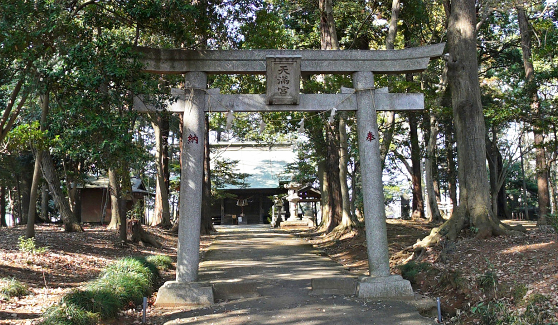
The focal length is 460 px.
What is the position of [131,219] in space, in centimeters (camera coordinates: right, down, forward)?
(-478, 187, 1502)

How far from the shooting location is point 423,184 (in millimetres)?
39438

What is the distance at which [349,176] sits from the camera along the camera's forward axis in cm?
3225

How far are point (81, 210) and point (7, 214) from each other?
21.2 m

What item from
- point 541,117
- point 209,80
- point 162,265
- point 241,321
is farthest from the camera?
point 209,80

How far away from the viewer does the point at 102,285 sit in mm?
7277

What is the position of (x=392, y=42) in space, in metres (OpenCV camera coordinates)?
(3.60, -3.79, 14.63)

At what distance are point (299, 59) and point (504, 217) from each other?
24813 millimetres

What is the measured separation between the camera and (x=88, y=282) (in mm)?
8320

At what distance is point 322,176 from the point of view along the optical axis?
27.2m

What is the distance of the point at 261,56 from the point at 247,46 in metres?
7.24

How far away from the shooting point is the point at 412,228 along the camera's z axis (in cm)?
1939

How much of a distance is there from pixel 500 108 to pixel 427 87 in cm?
889

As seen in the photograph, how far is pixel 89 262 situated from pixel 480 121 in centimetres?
986

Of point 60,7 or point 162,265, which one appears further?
point 162,265

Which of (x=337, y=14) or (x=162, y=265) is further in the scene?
(x=337, y=14)

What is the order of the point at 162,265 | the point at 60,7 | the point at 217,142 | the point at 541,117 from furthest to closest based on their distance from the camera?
the point at 217,142 > the point at 541,117 > the point at 162,265 > the point at 60,7

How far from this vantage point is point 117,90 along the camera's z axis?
8.05 m

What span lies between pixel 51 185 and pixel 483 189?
13085 mm

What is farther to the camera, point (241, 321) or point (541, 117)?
point (541, 117)

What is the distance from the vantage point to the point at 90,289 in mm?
6996

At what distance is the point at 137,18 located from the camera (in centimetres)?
891

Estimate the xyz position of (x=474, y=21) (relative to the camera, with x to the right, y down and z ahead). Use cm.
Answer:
(477, -345, 1130)
